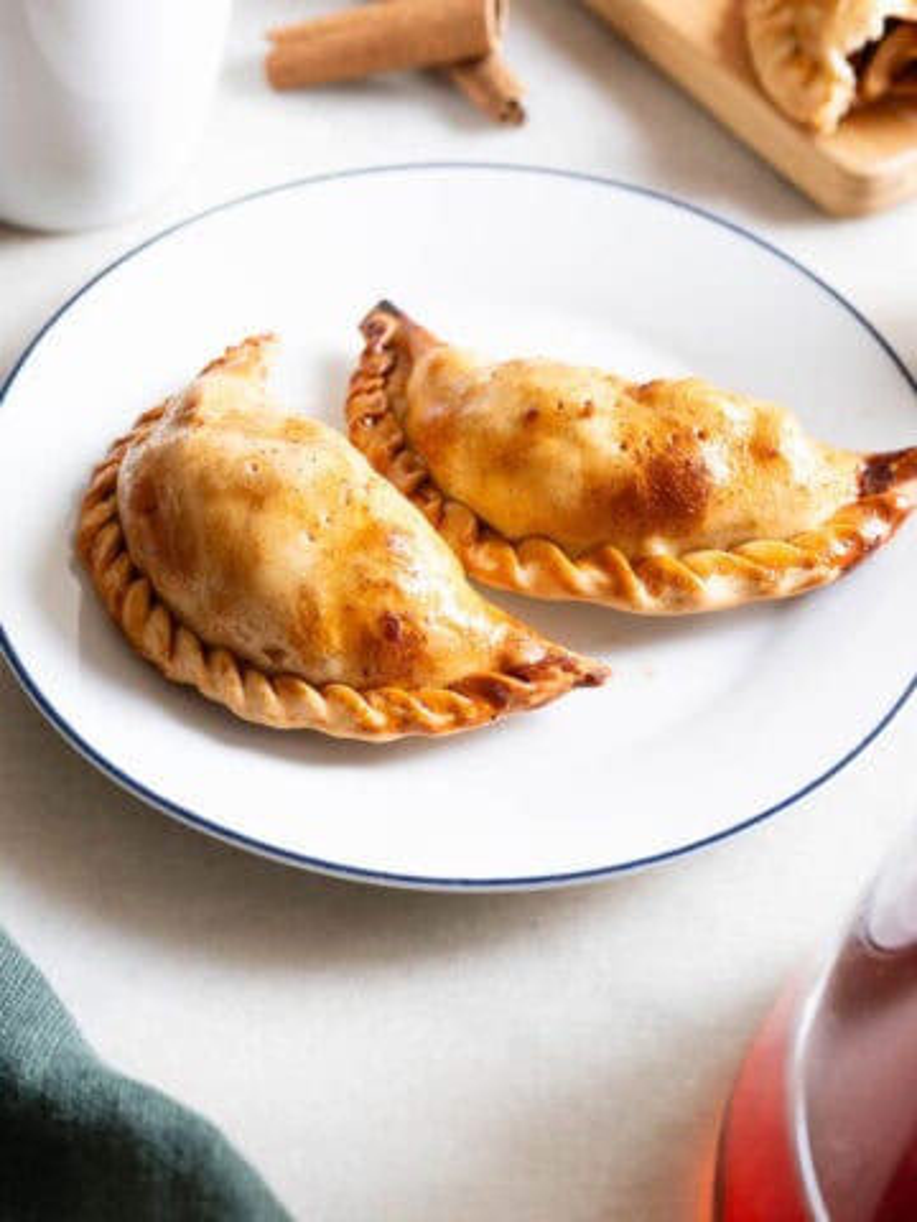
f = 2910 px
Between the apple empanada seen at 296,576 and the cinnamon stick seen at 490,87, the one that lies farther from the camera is the cinnamon stick.
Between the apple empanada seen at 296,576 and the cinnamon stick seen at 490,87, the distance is 0.25 meters.
